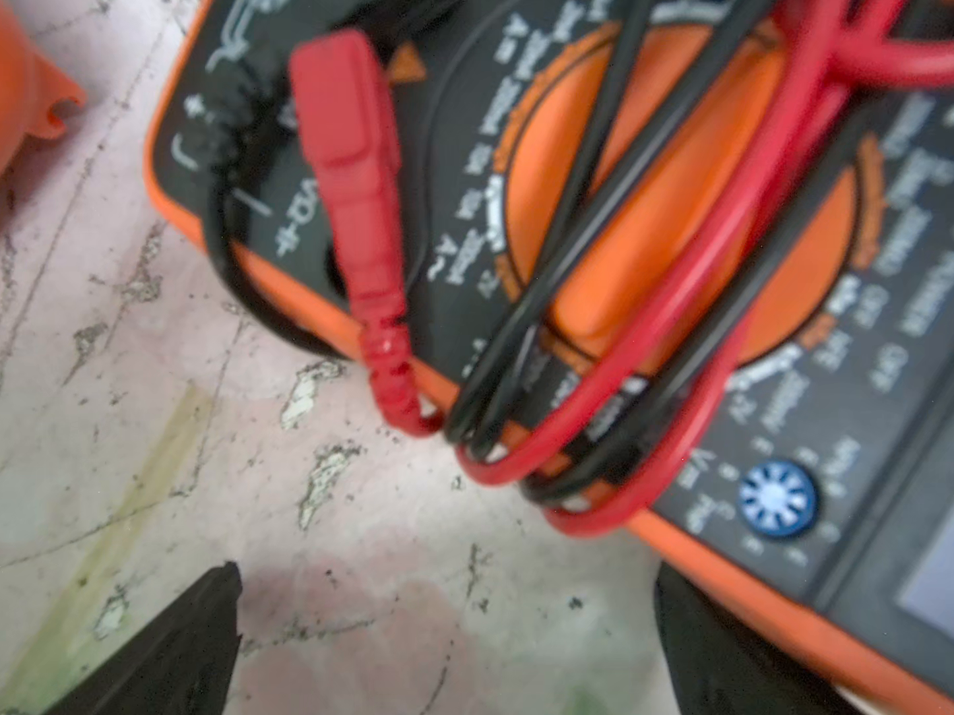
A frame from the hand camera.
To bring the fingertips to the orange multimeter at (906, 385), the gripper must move 5 cm to the right, 6 cm up and 2 cm back.
